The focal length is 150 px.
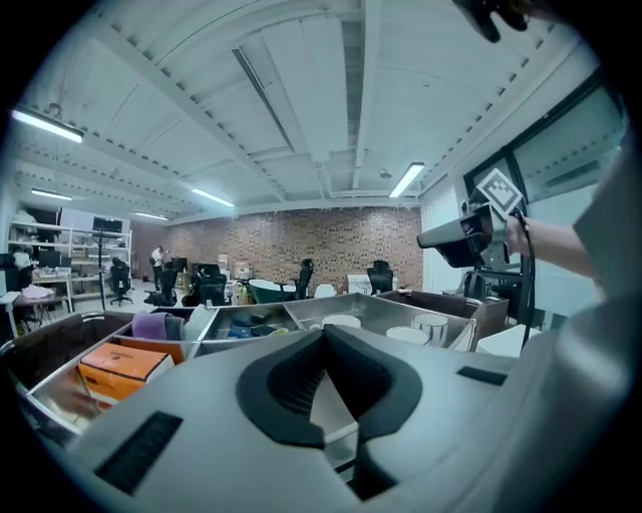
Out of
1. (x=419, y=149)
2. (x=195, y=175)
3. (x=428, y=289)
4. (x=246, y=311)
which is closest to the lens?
(x=246, y=311)

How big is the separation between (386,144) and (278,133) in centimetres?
158.5

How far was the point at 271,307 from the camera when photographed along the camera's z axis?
492 millimetres

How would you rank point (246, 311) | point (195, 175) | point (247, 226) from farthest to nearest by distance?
point (247, 226), point (195, 175), point (246, 311)

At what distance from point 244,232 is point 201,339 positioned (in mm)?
4116

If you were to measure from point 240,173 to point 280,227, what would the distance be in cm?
156.8

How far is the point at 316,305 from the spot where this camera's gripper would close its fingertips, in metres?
0.469

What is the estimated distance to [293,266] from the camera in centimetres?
363.1

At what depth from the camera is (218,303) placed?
188.4 cm

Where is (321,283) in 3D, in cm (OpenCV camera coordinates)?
(-2.4, 66.6, 355.1)

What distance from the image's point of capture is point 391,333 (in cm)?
24.8

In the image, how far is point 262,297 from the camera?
9.953ft

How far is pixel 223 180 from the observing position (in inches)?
107.10

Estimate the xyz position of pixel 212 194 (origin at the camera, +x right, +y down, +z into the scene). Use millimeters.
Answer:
(-2193, -1201, 2509)

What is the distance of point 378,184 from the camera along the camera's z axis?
10.460 ft

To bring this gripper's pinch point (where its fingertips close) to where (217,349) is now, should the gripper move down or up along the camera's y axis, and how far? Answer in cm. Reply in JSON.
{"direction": "down", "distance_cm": 12.2}

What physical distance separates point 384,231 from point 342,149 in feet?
7.486

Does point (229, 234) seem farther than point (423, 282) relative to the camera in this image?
Yes

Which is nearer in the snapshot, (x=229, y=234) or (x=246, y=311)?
(x=246, y=311)

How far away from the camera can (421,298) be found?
2.162ft

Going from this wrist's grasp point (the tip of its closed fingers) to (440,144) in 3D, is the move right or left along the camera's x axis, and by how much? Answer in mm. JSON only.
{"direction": "right", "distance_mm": 1814}

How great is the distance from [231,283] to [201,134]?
2.455 metres

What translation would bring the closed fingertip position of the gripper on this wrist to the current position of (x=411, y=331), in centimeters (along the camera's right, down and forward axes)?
(16.0, 9.0, 13.3)

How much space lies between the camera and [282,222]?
3.700 meters

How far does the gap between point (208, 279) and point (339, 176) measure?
290.9 cm

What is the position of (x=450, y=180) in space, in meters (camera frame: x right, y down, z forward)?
(2.267, -1.317, 2.043)

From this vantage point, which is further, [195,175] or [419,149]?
[195,175]
